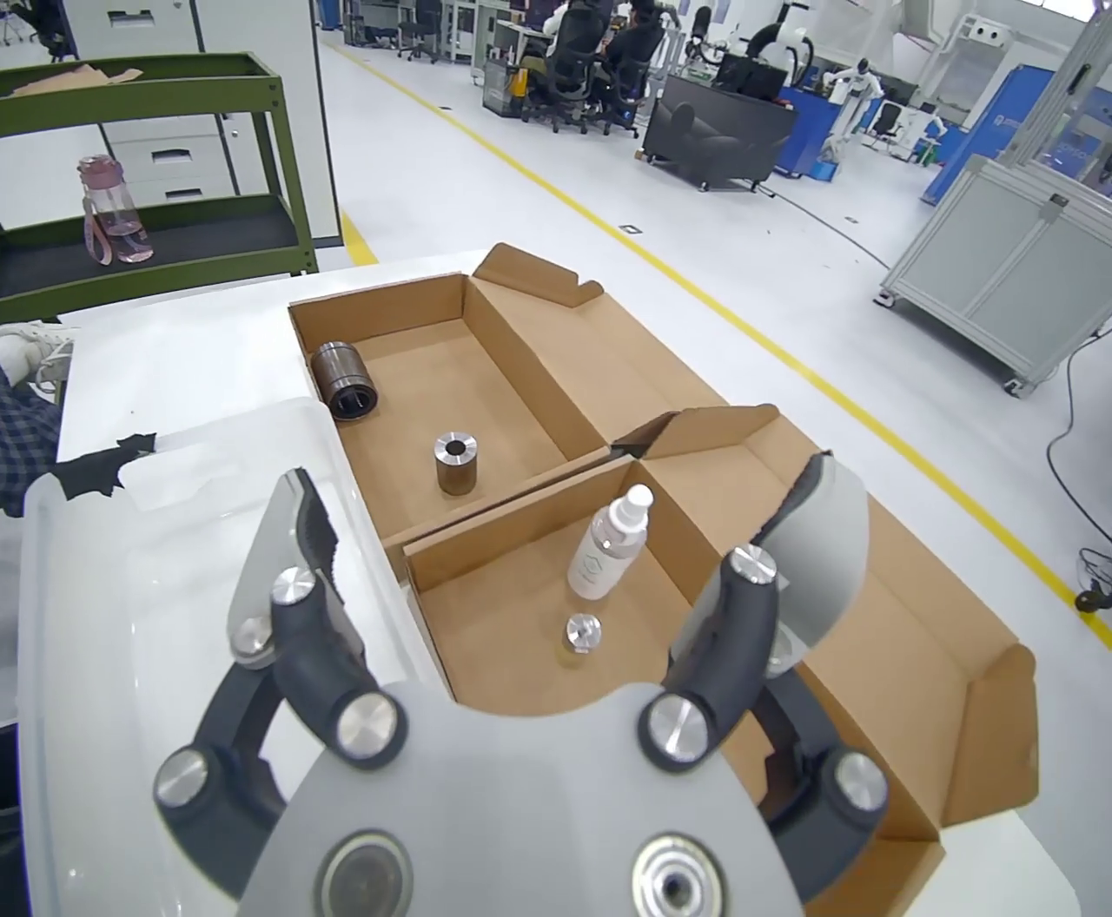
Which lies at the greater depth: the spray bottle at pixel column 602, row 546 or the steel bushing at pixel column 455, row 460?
The steel bushing is more distant.

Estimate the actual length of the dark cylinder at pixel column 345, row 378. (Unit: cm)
I'd say 8.5 cm.

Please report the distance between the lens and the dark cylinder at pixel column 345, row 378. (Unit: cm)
About 41.2 cm from the camera.

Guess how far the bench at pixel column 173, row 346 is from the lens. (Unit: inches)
That's 19.1 in.

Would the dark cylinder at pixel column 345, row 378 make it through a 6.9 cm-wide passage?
yep

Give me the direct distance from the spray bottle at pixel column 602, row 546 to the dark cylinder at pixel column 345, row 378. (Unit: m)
About 0.298 m.

